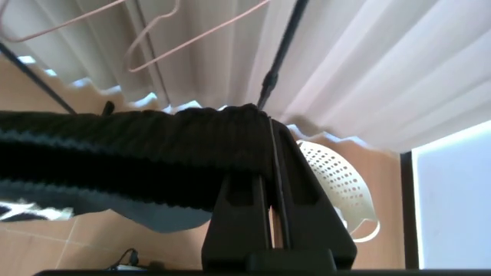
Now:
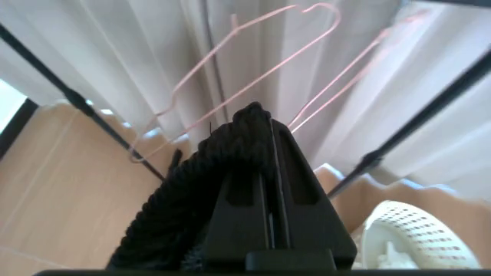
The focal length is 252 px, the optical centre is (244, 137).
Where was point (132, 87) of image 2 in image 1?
[48, 22]
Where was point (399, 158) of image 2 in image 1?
[318, 108]
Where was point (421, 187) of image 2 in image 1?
[339, 140]
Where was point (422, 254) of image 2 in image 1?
[333, 193]
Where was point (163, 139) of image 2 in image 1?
[93, 89]
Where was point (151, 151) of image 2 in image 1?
[80, 102]
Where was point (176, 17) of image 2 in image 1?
out of view
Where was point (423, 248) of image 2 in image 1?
[334, 187]
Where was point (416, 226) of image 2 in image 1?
[328, 168]
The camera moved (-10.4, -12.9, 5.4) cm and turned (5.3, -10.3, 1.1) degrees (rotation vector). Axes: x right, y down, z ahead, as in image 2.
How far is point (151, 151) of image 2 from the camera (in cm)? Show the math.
Same point in image 1: (80, 102)
Lens distortion: small
Without the rotation = (80, 102) rotated by (-5.3, 10.3, -1.1) degrees = (139, 130)
Shift in y = 130 - 151 = -21 px
Pixels from centre = 130 - 137 = -7 px
Depth = (focal length * move down - pixels from centre * move ahead) / shift = (252 * (-12.9) - (-7) * 5.4) / (-21) = (-3250.8 - (-37.8)) / (-21) = -3213 / (-21) = 153.0 cm
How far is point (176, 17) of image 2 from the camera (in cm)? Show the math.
Same point in image 1: out of view, so can't triangulate
Depth by eye ≈ 69.2 cm
